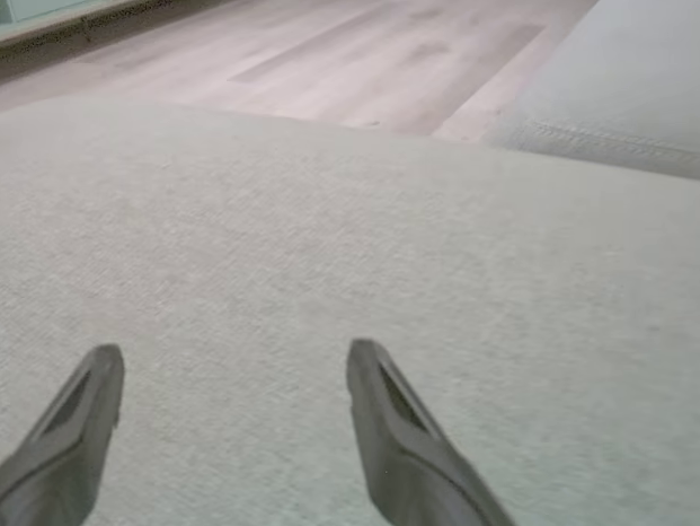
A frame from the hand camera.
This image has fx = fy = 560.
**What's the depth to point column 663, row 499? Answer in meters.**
0.159

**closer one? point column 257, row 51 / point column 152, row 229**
point column 152, row 229

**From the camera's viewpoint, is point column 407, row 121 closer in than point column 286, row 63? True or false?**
true

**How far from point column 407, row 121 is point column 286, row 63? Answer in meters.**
0.637

